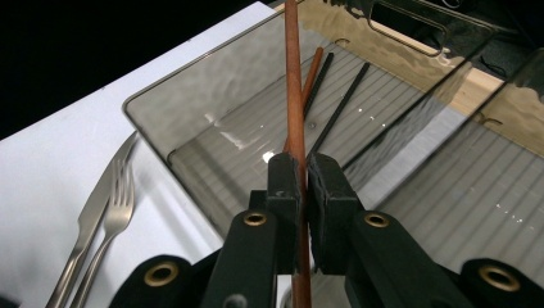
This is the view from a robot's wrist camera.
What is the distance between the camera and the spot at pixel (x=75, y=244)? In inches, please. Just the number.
9

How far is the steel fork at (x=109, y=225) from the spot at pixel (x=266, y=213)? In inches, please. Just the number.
9

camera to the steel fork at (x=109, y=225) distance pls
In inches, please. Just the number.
9

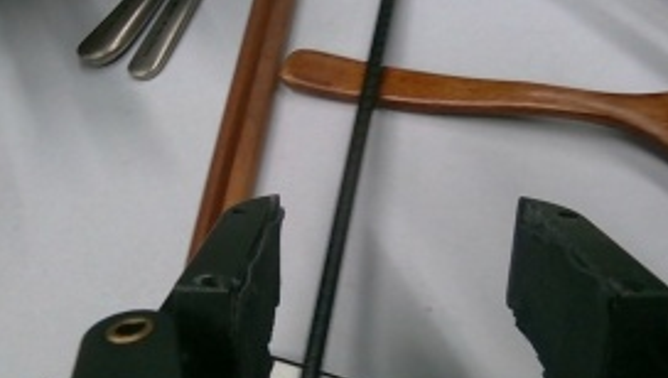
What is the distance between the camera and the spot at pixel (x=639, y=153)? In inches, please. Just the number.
6

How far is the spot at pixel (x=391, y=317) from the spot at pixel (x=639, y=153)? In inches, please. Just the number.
3

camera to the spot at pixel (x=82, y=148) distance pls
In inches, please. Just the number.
7

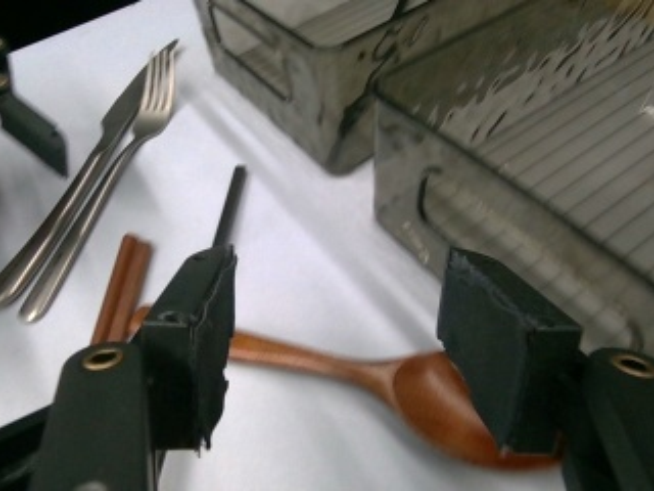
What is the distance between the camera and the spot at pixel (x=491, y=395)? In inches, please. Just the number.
3

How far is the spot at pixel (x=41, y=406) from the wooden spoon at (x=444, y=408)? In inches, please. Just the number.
7

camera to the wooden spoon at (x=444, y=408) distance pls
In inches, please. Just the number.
6

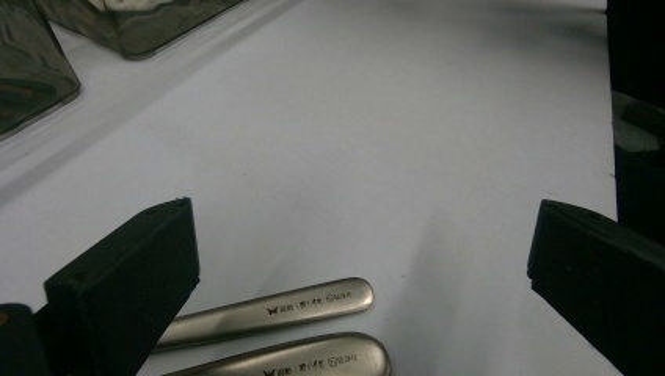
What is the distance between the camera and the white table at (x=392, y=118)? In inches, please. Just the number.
8

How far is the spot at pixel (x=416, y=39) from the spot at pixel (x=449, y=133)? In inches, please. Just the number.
4

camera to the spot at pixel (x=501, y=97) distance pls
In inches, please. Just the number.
9

